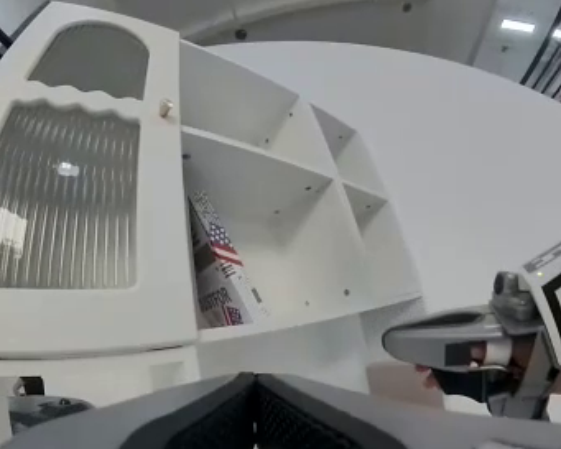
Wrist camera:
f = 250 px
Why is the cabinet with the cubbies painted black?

It isn't black; it's white.

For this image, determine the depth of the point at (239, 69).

It's about 61.6 centimeters away.

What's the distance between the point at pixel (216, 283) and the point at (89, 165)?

I'd say 27.6 centimeters.

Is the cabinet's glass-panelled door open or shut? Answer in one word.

Shut

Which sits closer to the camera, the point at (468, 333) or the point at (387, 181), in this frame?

The point at (468, 333) is nearer.

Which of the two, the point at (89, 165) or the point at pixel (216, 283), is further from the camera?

The point at pixel (216, 283), it's more distant.

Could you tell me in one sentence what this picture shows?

A white cabinet with a ribbed-glass door and cubby shelves stands in a bright room, with a printed white item leaning in one cubby and parts of a robot or gripper in the foreground.

